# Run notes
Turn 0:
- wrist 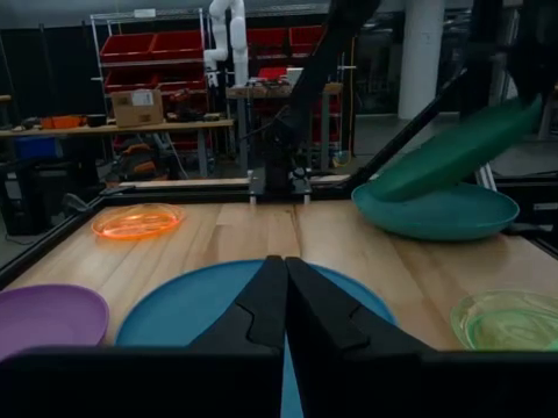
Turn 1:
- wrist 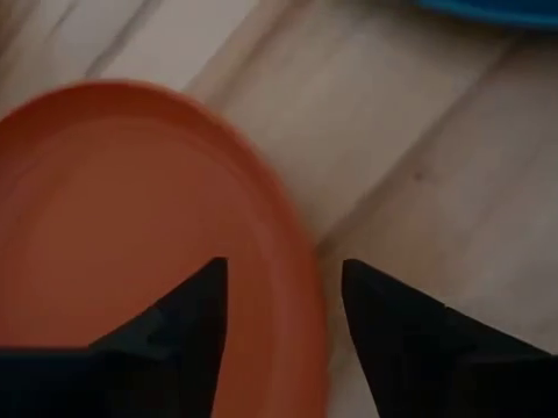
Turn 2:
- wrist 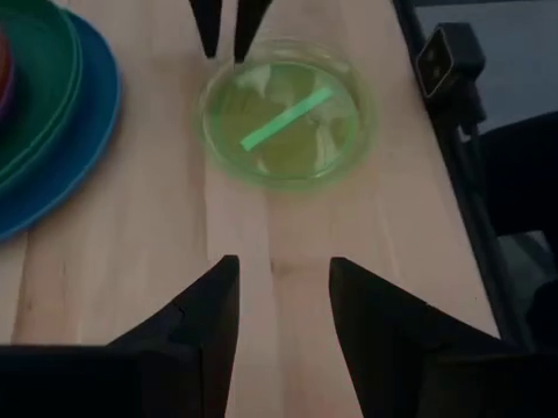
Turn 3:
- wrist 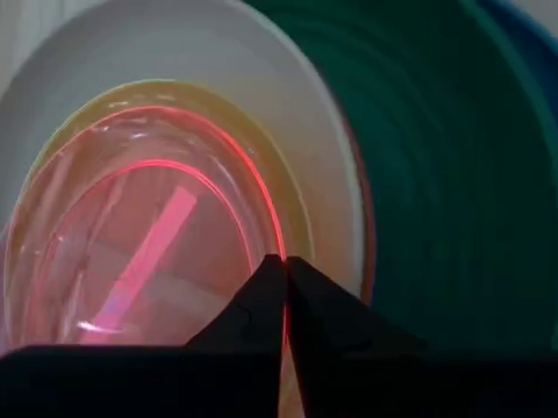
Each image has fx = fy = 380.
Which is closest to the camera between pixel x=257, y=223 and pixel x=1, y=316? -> pixel x=257, y=223
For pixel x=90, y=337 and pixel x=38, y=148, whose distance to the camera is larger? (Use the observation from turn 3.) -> pixel x=38, y=148
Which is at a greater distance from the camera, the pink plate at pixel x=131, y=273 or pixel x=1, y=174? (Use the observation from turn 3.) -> pixel x=1, y=174
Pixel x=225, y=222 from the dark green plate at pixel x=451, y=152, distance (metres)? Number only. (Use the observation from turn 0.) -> 0.38
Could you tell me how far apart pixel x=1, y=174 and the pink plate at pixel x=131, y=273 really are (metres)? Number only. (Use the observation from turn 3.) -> 0.10
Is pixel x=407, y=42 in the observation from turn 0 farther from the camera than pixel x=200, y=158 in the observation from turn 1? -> yep
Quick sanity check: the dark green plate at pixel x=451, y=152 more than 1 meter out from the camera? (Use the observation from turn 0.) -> nope
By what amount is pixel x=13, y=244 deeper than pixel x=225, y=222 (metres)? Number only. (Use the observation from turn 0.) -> 1.72
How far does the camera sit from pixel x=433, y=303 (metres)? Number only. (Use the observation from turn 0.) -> 0.42
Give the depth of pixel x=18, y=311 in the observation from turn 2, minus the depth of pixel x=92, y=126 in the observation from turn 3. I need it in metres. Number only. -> 0.09
